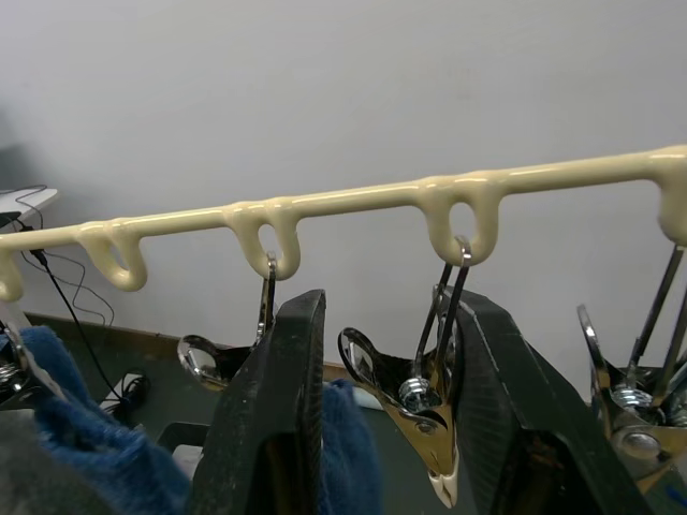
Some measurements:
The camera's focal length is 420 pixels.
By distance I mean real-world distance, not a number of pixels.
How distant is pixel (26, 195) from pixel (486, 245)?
About 108 centimeters.

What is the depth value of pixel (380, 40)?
About 64 centimeters.

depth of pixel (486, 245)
About 9 centimeters.

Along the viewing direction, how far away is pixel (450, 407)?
About 9 centimeters.

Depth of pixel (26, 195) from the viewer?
About 89 centimeters.

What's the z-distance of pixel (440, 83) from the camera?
About 65 centimeters.

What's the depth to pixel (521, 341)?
About 7 centimeters.

